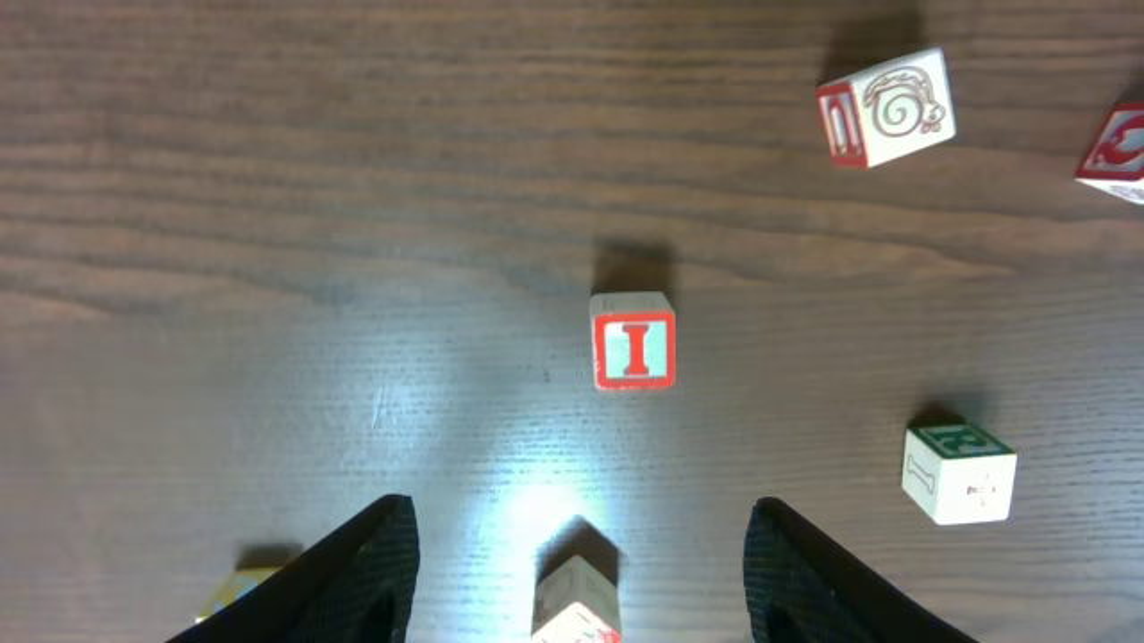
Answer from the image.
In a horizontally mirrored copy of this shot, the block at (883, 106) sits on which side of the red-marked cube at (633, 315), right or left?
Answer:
Left
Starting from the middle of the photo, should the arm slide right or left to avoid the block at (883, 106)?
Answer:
Left
